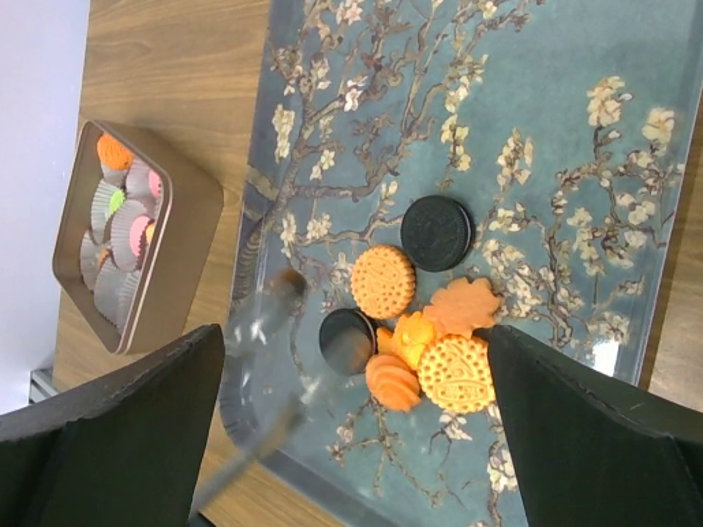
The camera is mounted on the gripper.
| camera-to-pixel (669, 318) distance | 25.4cm |
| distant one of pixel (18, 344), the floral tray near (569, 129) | Pixel (18, 344) |
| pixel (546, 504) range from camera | 10.0cm |
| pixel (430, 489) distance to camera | 33.6cm |
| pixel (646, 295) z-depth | 25.6cm |
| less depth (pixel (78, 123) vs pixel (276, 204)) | Pixel (276, 204) |
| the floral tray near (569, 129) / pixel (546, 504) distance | 22.8cm |
